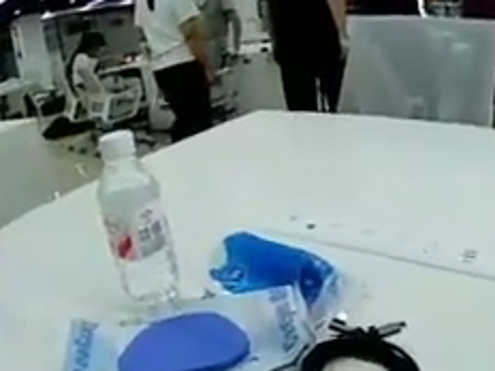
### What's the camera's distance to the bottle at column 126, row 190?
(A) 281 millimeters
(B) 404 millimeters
(B) 404 millimeters

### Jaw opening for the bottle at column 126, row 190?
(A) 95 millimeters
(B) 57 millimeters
(B) 57 millimeters

